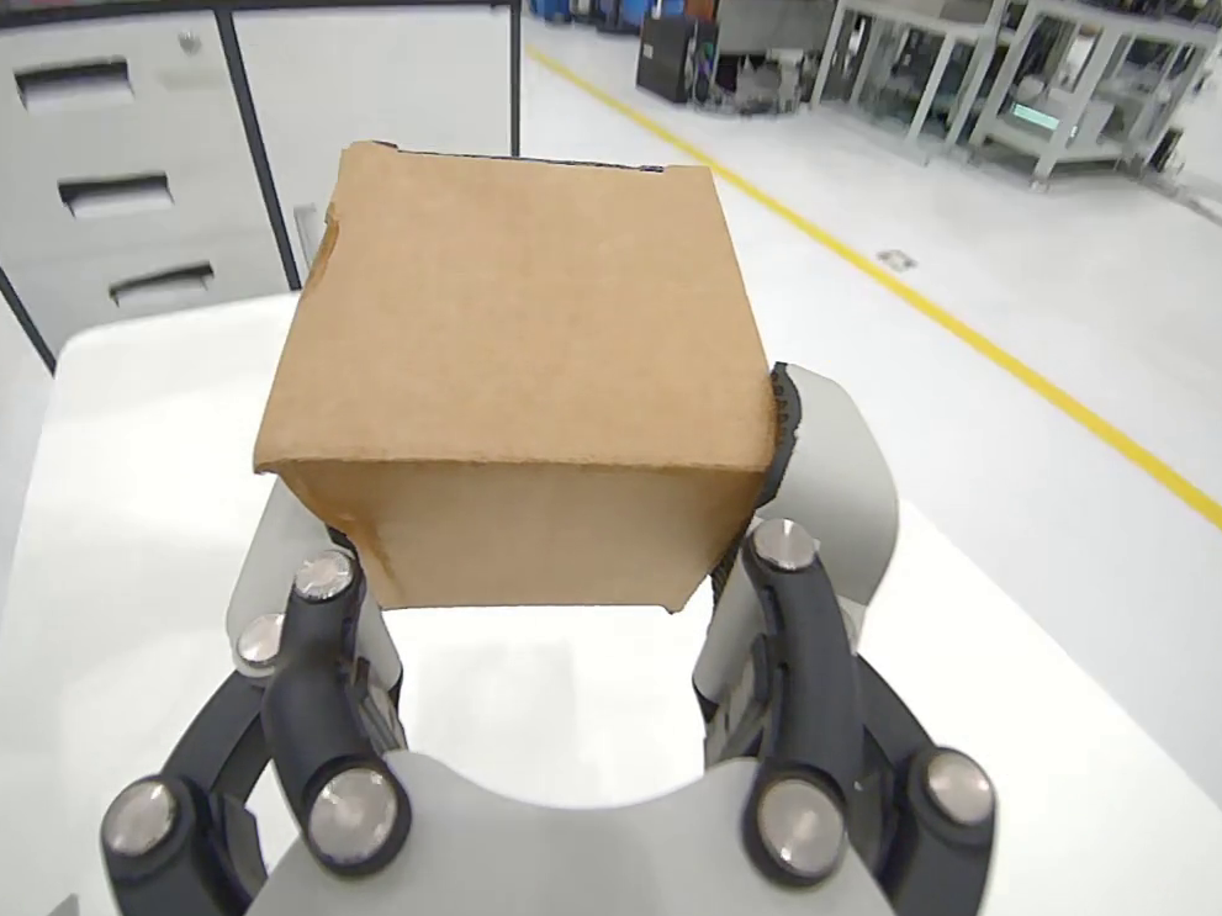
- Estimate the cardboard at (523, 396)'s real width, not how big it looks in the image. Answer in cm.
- 8.0 cm.
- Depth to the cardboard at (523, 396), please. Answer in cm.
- 9.5 cm.
